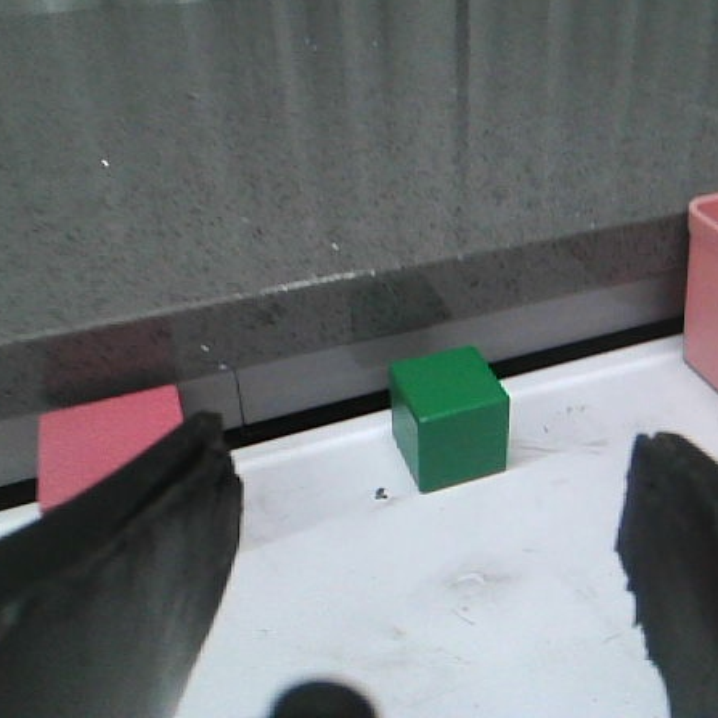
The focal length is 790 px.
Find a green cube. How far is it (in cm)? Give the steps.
Location: (450, 403)
Edges: (437, 354), (465, 481)
Apparent size = √((465 − 437)² + (481 − 354)²) = 130 px
Physical size ≈ 6.6 cm
Depth = focal length × physical size / apparent size = 790 × 6.6 / 130 = 40.1 cm
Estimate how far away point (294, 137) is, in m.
0.55
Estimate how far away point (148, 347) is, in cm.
37.5
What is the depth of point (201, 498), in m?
0.10
